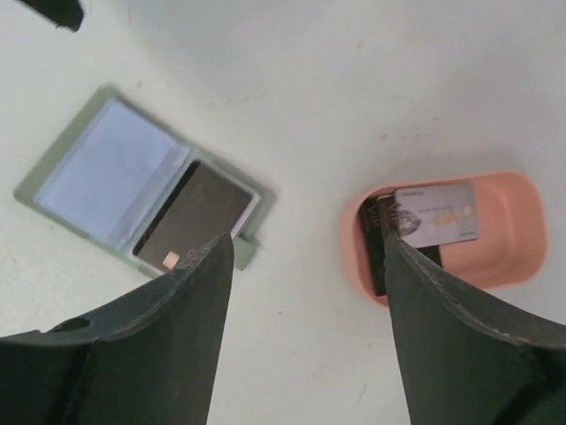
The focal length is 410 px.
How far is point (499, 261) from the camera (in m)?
0.393
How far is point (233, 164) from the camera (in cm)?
33.9
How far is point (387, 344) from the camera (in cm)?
36.2
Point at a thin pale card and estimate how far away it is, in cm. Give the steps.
Location: (438, 222)
Opposite edges: (434, 187), (440, 243)
Apparent span = √((440 − 434)² + (243 − 187)²) = 56 px
True span ≈ 5.2 cm
Depth = focal length × true span / apparent span = 410 × 5.2 / 56 = 38.1 cm
